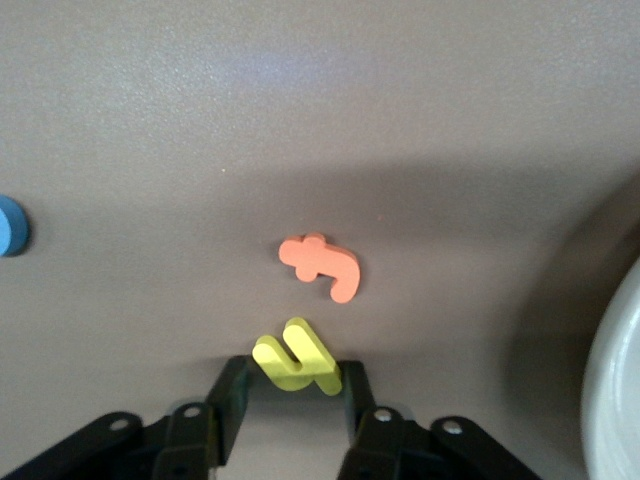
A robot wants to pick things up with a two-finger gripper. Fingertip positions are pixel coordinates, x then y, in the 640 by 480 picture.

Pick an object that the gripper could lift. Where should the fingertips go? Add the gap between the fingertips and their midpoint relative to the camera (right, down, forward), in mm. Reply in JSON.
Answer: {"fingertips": [[296, 304], [350, 215]], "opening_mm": 39, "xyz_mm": [0, 7, 141]}

